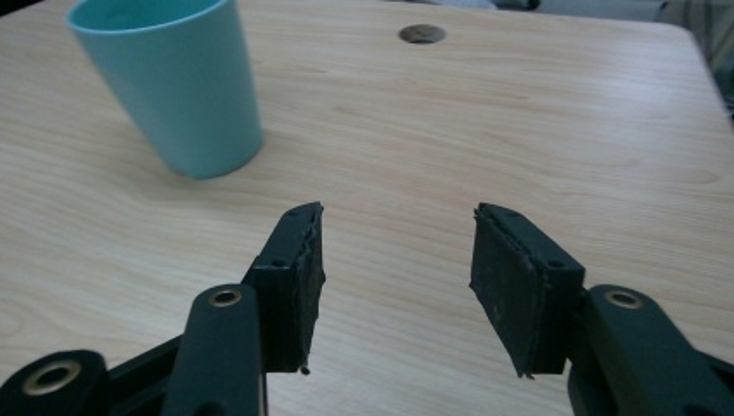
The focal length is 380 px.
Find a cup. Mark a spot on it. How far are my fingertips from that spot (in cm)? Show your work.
Where the fingertips would meet: pixel (396, 229), depth ≈ 11.2 cm
Cup: pixel (163, 47), depth ≈ 18.3 cm
Ahead = object depth - fingertip depth = 18.3 - 11.2 = 7.1 cm
Right of the fingertips ≈ -10.8 cm
Down from the fingertips ≈ -8.5 cm
Straight-line distance = √(ahead² + right² + down²) = √(7.1² + (-10.8)² + (-8.5)²) = 15.5 cm
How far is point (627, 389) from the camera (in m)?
0.05
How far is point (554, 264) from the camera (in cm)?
7.1
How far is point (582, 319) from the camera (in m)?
0.07
